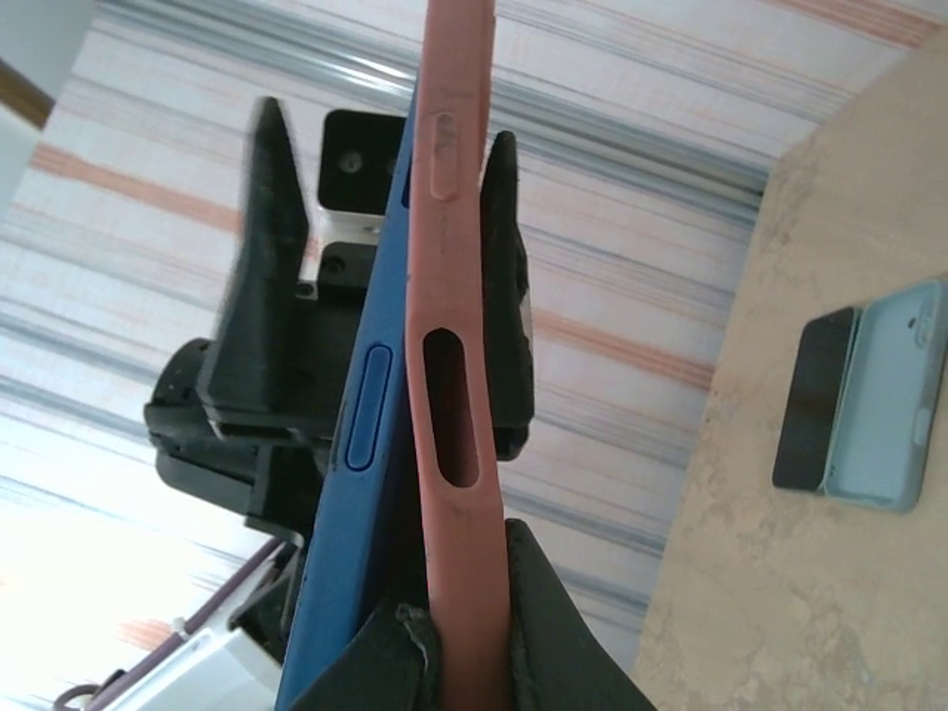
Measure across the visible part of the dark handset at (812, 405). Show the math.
Physical size ~ 14.6 cm
Endpoints: (794, 490), (833, 313)
Size in the image = sqrt((833 - 794)**2 + (490 - 313)**2) = 181 px
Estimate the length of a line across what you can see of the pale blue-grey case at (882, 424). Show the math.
Physical size ~ 15.0 cm
Endpoints: (868, 505), (908, 289)
Size in the image = sqrt((908 - 868)**2 + (505 - 289)**2) = 220 px
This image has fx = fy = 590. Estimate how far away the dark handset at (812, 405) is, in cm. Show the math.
Distance = focal length * physical size / size in the image = 590 * 14.6 / 181 = 47.6 cm
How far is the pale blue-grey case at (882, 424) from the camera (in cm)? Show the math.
Distance = focal length * physical size / size in the image = 590 * 15.0 / 220 = 40.2 cm
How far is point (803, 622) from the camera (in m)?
0.401
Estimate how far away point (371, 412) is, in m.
0.090
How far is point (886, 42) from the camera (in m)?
0.504
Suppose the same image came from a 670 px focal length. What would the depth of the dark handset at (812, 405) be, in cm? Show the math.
Distance = focal length * physical size / size in the image = 670 * 14.6 / 181 = 54.0 cm
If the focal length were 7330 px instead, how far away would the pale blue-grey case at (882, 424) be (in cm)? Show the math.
Distance = focal length * physical size / size in the image = 7330 * 15.0 / 220 = 499.8 cm
